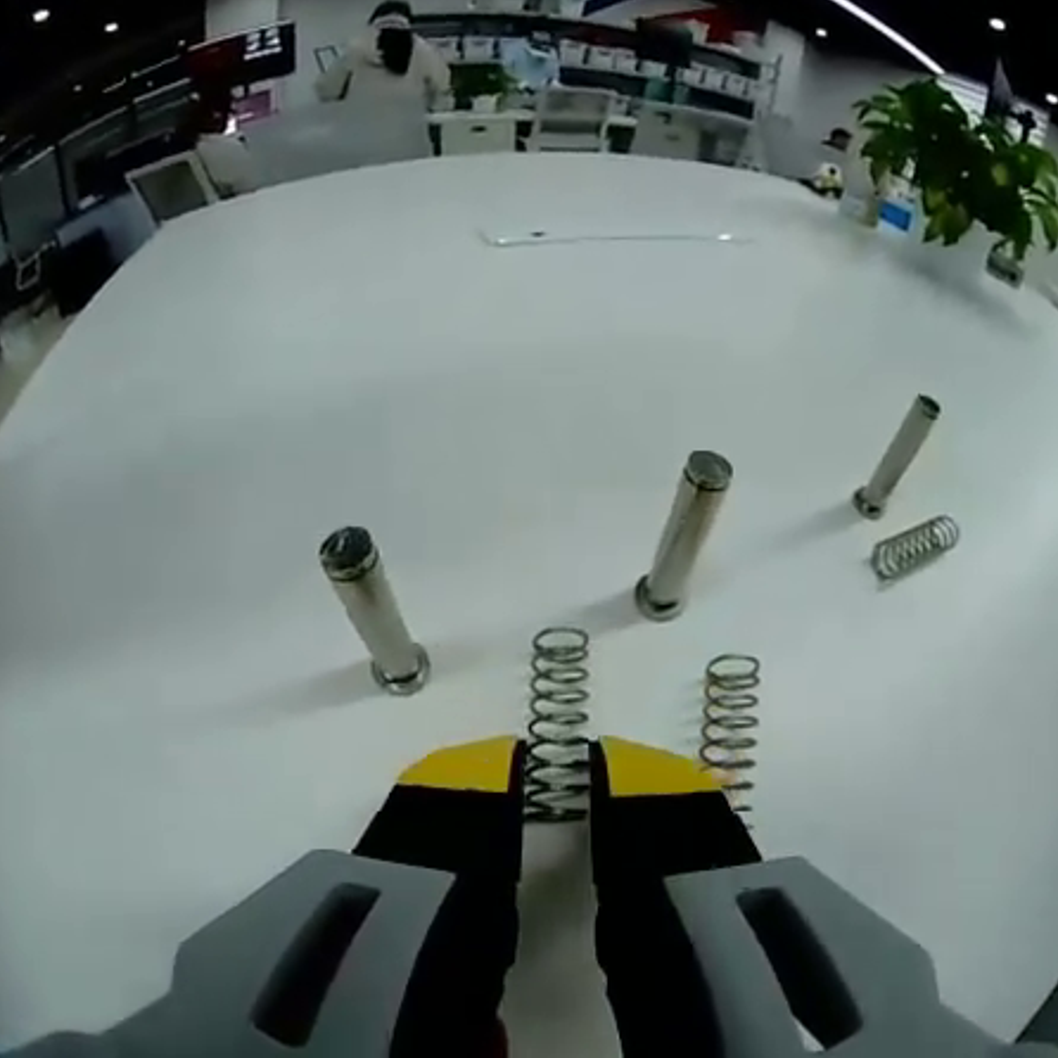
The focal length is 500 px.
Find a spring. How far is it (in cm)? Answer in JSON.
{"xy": [558, 698], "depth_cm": 13.3}
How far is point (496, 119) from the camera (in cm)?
208.2
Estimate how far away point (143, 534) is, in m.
0.154
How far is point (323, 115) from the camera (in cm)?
74.5
